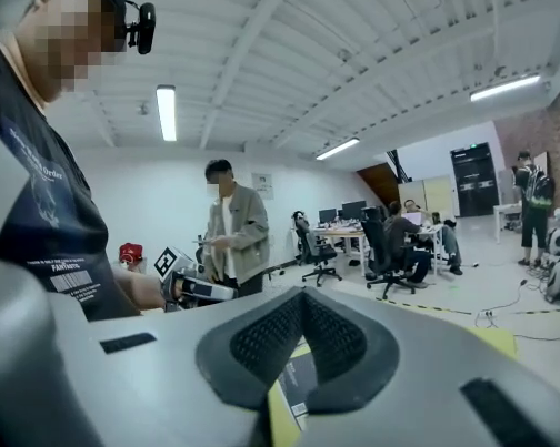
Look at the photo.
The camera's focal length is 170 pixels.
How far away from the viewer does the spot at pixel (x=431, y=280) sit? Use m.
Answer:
1.737
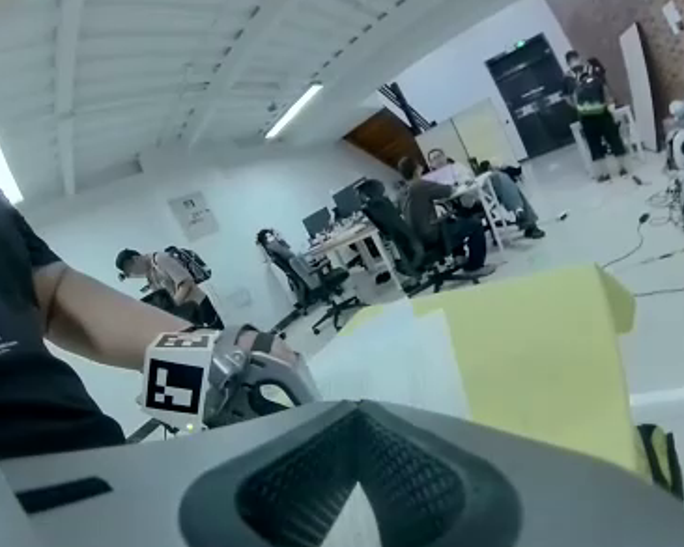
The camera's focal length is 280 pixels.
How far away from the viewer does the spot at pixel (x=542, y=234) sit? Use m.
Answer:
2.262
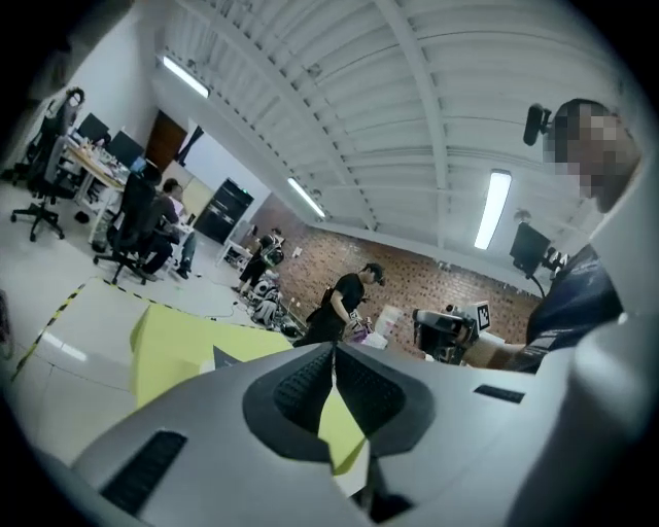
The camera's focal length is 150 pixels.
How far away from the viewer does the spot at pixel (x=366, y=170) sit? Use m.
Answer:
2.216
